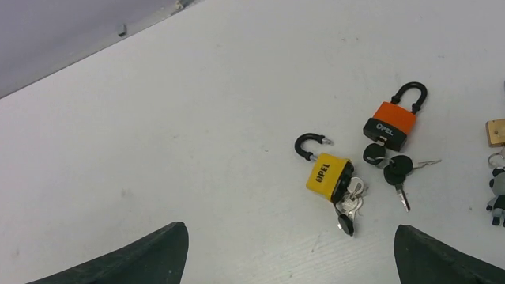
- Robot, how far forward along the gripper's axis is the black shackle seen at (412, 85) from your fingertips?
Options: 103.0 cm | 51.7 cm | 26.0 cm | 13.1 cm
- 26.0 cm
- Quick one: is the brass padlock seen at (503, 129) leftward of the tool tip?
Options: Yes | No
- No
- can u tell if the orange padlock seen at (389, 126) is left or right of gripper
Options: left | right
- right
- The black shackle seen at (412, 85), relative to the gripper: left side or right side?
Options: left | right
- right
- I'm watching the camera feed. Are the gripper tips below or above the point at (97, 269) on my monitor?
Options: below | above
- above
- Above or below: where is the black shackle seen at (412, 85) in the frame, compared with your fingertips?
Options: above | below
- above
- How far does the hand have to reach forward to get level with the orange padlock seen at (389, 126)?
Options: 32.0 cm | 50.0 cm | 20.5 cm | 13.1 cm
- 20.5 cm
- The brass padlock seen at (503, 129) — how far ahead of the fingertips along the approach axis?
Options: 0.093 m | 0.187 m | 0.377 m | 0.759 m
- 0.187 m
